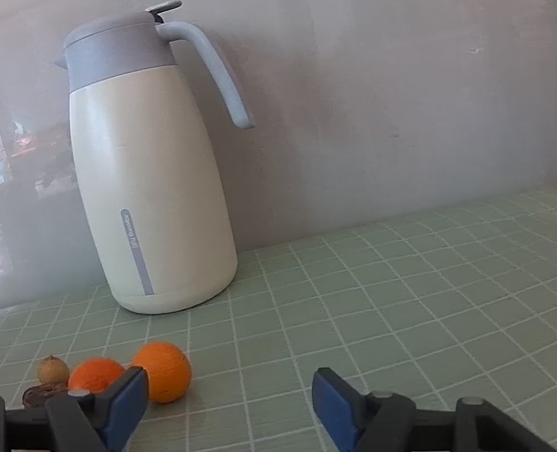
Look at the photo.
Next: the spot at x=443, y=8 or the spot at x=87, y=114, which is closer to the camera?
The spot at x=87, y=114.
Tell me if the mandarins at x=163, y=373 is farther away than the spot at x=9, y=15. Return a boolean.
False
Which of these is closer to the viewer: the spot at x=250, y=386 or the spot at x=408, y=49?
The spot at x=250, y=386.
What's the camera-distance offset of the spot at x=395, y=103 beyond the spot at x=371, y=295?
13.3 cm.
